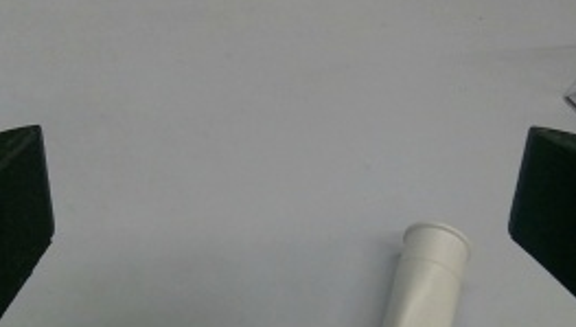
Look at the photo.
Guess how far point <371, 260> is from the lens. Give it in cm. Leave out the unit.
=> 20.9
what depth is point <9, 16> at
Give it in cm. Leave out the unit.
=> 26.2
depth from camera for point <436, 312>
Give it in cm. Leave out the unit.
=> 17.3
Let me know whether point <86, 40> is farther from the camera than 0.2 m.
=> Yes.
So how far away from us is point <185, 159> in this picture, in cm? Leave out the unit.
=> 22.2
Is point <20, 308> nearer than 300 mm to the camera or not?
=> Yes.
